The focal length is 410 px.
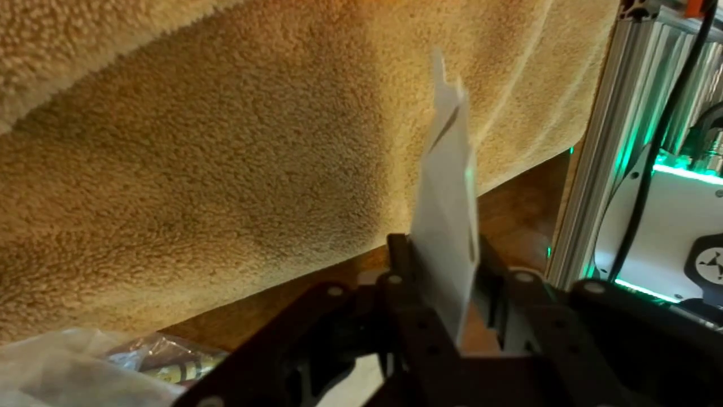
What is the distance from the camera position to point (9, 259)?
13.4 centimetres

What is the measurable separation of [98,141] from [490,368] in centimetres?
13.9

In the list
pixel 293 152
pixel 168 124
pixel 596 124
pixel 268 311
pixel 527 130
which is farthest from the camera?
pixel 596 124

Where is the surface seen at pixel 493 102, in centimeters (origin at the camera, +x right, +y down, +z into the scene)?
(7.8, -6.2, 24.9)

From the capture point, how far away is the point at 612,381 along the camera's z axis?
0.077 metres

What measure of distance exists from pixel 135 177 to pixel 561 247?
1.632ft

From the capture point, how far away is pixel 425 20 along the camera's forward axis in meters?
0.208

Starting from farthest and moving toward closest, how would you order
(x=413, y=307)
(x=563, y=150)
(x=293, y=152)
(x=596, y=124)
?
1. (x=596, y=124)
2. (x=563, y=150)
3. (x=293, y=152)
4. (x=413, y=307)

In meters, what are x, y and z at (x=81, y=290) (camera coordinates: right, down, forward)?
(-0.102, 0.030, 0.149)

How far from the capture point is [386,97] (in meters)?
0.208

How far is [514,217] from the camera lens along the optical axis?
34.0 centimetres

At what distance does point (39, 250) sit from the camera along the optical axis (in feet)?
0.453

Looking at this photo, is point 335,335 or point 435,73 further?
point 435,73

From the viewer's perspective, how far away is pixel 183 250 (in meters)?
0.168

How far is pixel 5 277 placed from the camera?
0.134m

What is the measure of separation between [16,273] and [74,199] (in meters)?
0.029

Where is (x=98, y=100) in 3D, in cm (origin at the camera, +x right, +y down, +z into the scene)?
(-8.7, -3.5, 13.6)

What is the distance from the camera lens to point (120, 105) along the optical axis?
0.140 metres

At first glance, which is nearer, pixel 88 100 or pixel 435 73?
pixel 88 100

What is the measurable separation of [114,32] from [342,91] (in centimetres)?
10.0

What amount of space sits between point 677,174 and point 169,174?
533mm

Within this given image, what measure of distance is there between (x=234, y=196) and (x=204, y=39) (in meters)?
0.061
